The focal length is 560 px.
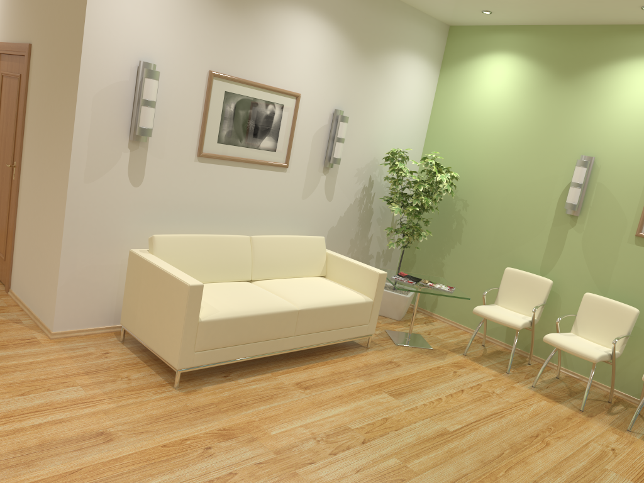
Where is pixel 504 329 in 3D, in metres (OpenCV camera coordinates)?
(1.96, 0.94, 6.00)

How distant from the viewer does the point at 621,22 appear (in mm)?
5141

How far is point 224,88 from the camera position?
4.63 meters

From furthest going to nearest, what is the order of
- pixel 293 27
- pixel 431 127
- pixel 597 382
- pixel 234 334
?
pixel 431 127 > pixel 597 382 > pixel 293 27 > pixel 234 334

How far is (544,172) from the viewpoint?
18.7 feet

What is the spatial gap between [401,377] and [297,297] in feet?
3.65

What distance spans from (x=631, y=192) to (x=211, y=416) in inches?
165

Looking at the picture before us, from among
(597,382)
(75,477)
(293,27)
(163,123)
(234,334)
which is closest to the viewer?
(75,477)

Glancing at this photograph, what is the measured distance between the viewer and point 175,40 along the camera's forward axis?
4.23 metres

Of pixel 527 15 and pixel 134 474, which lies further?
pixel 527 15

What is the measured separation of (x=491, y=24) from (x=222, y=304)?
430 cm

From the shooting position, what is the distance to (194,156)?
4.60 metres

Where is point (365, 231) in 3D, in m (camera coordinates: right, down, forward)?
(0.50, -0.12, 6.39)

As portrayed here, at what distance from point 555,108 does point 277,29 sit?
2889 millimetres

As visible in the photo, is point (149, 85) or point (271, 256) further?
point (271, 256)

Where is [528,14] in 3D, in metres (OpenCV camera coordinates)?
(2.02, -2.21, 5.44)

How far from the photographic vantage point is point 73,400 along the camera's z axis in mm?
3392

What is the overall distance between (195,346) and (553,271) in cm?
371

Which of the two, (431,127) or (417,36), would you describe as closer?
(417,36)

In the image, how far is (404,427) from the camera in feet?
12.6

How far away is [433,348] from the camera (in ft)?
18.2

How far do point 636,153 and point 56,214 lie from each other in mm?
4965

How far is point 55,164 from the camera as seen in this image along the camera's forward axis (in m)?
4.13
